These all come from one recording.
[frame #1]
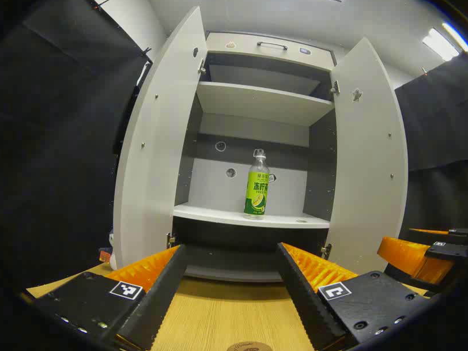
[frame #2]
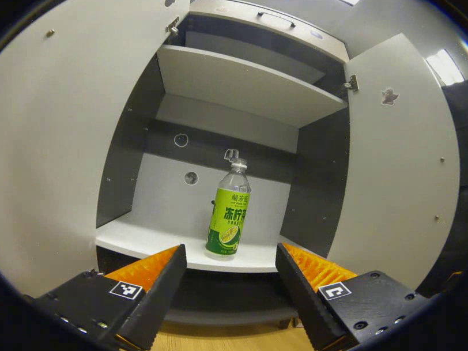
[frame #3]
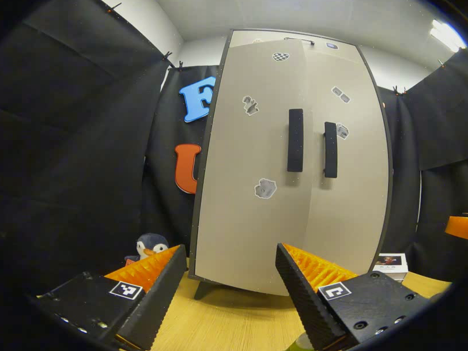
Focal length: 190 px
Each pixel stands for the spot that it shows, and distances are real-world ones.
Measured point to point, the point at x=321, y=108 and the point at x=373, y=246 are 16.7 in apart.
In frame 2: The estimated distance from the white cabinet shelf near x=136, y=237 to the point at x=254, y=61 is 24.6 in.
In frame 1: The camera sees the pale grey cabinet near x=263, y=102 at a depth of 23.6 in.
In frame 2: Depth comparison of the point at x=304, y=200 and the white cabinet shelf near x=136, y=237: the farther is the point at x=304, y=200.
